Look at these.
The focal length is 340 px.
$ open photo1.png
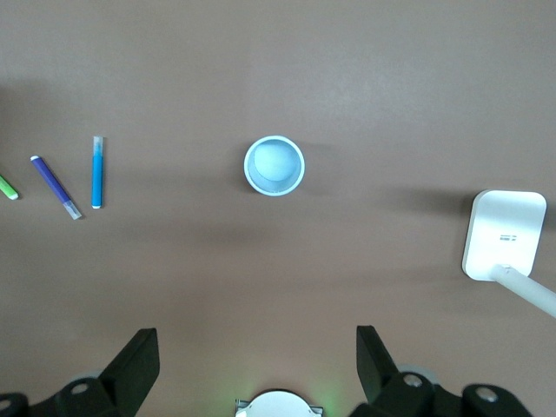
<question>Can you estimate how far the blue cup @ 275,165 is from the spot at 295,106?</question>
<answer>107 mm</answer>
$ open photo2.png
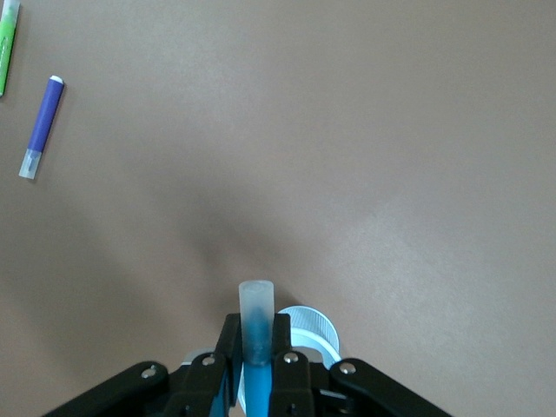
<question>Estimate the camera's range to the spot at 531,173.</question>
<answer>347 mm</answer>
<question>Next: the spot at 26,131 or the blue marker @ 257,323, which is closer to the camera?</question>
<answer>the blue marker @ 257,323</answer>
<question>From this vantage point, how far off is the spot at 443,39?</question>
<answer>372 mm</answer>
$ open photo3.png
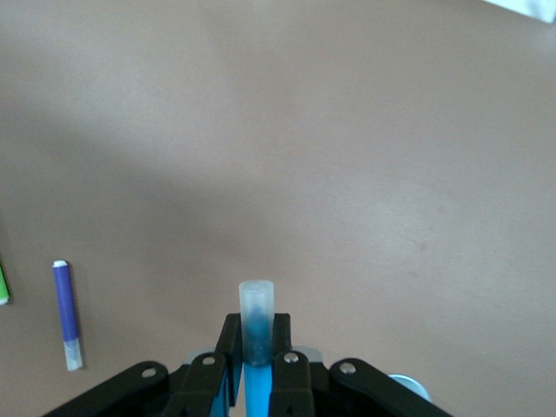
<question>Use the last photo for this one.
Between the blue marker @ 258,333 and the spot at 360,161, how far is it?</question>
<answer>289 mm</answer>
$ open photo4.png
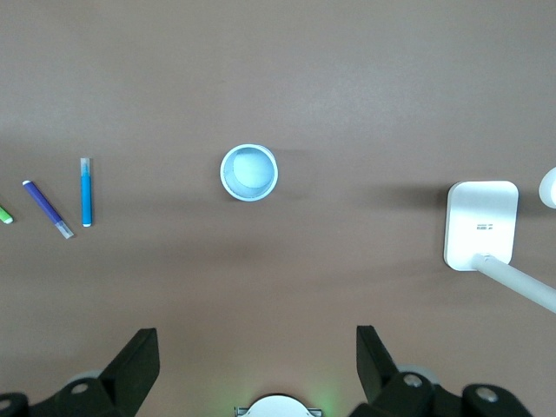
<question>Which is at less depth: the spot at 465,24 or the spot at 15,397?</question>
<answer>the spot at 15,397</answer>
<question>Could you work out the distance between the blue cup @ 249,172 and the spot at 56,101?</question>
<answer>378 mm</answer>
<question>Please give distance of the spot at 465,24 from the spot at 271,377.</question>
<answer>758 mm</answer>
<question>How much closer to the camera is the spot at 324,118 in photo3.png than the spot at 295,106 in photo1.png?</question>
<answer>180 mm</answer>
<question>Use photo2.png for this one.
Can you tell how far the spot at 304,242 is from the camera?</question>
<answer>371 mm</answer>
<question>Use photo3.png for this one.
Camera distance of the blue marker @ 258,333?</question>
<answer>144 mm</answer>
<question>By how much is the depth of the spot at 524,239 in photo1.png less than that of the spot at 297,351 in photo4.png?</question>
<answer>98 mm</answer>
